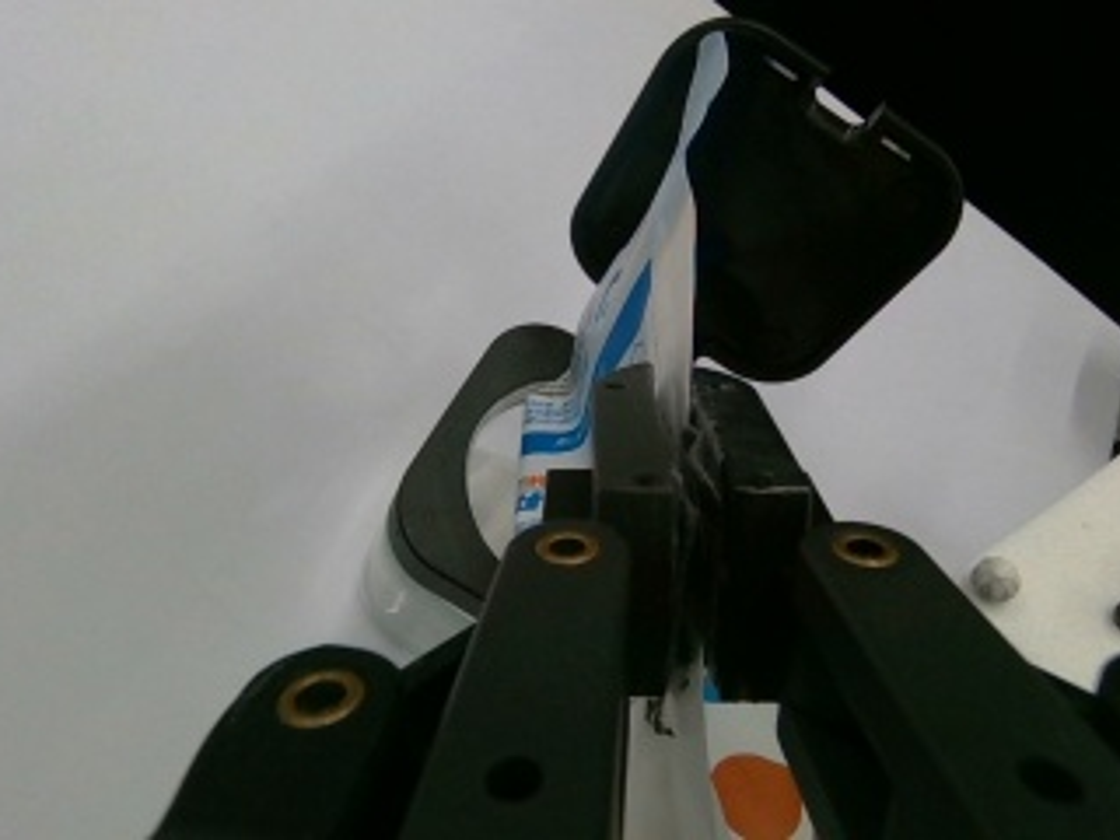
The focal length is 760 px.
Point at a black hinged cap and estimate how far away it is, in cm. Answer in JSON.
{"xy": [824, 194], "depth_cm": 16.4}
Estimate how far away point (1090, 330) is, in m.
0.443
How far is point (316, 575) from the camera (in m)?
0.229
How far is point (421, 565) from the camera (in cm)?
16.1
